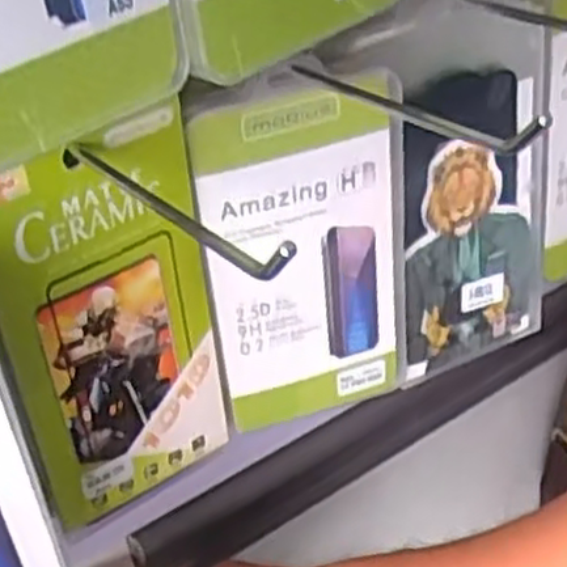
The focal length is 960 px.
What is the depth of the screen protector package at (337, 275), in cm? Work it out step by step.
Edges: (284, 77), (337, 407)
Actual size: about 14.7 cm
Size in pixels = sqrt((337 - 284)^2 + (407 - 77)^2) = 334 px
Depth = focal length * actual size / size in pixels = 960 * 14.7 / 334 = 42.3 cm
